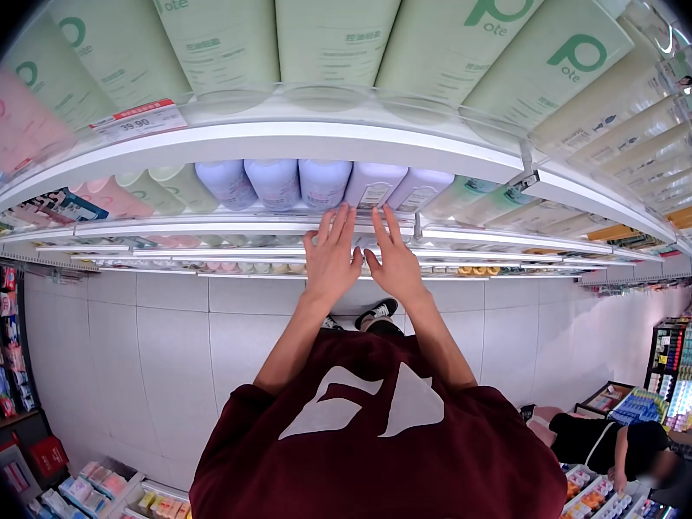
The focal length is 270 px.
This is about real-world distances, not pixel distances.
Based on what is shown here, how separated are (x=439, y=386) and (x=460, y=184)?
1.028 ft

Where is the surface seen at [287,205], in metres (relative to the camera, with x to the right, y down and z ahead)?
(-0.105, -0.096, 0.457)

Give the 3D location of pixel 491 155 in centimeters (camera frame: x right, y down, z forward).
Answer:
(13.0, -9.6, 20.1)

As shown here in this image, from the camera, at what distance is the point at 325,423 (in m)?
0.245

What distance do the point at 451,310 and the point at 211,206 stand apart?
164.2 cm

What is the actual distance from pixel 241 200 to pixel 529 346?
2144 millimetres

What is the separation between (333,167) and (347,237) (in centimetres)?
13.5

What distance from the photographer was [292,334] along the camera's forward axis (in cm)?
41.3

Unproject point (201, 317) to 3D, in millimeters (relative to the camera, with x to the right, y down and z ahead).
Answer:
(-872, 341, 1402)

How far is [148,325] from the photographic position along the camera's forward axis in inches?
51.73

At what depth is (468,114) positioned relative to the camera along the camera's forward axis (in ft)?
0.642

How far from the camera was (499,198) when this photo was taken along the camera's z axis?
0.384 m

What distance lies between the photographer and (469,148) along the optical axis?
0.654 feet

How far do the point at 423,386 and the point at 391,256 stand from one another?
0.733 feet

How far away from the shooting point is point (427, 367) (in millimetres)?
414

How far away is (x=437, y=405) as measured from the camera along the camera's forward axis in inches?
10.08

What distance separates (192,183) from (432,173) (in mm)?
375

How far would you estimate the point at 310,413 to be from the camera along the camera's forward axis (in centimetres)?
27.6
